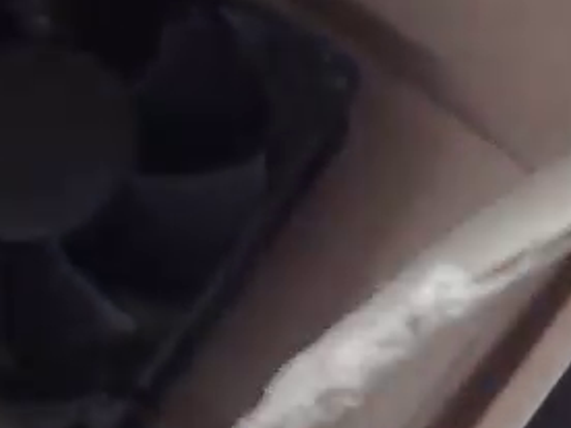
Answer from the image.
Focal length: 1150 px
(1) I want to know how far the surface at (42, 71) is from the camera. (in centimeters)
Solution: 22.1 cm
(2) For this image, determine the depth of the cooling fan @ (44, 160). (in centimeters)
If it isn't there, say none.
Solution: 21.6 cm
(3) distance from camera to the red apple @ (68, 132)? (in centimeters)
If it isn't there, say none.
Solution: none
